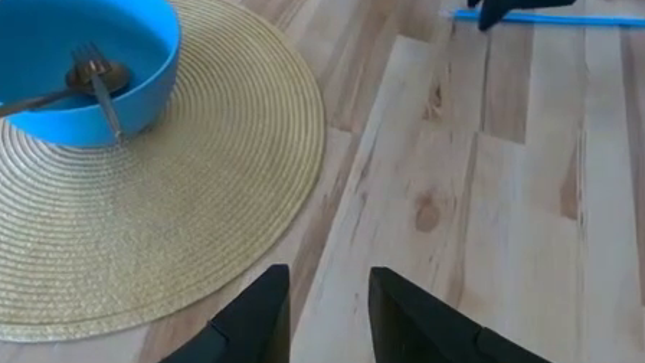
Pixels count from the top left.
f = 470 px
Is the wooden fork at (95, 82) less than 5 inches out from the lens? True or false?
false
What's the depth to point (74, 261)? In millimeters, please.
311 millimeters
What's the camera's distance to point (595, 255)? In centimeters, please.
37.0 centimeters
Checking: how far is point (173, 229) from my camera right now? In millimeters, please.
335 millimeters
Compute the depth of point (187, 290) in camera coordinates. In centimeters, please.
31.0 centimeters
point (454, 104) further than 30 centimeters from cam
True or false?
true
